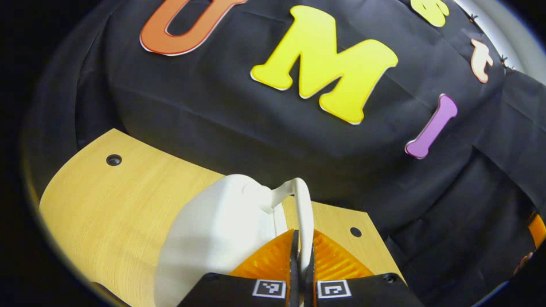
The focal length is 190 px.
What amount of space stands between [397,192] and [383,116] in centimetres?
35.7

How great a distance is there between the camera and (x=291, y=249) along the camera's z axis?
104mm

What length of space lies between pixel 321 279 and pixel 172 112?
0.514 m

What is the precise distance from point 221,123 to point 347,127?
32.8 centimetres

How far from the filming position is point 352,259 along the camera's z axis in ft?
0.263

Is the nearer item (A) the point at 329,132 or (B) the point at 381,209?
(A) the point at 329,132

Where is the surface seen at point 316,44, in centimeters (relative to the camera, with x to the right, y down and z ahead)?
(8.9, -29.1, 34.6)

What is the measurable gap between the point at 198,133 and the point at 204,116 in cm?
6.0

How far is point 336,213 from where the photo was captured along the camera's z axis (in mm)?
596

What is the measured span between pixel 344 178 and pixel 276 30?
518mm

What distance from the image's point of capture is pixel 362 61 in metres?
0.356

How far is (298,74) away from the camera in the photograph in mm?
383

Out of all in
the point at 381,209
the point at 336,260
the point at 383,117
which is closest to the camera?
the point at 336,260

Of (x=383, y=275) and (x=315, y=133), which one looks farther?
(x=315, y=133)

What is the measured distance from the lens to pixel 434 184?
0.508 metres

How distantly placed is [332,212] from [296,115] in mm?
412

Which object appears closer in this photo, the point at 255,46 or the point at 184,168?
the point at 255,46

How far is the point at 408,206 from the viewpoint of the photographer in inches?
22.41

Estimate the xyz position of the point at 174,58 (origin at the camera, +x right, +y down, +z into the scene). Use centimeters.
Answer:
(-27.4, -27.5, 36.4)

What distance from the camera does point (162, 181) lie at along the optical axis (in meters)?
0.418

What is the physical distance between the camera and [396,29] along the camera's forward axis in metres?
0.299

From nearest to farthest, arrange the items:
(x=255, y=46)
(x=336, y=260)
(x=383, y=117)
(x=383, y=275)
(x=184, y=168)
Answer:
(x=383, y=275)
(x=336, y=260)
(x=255, y=46)
(x=383, y=117)
(x=184, y=168)

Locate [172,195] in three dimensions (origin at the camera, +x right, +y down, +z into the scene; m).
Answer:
(-0.258, 0.116, 0.398)
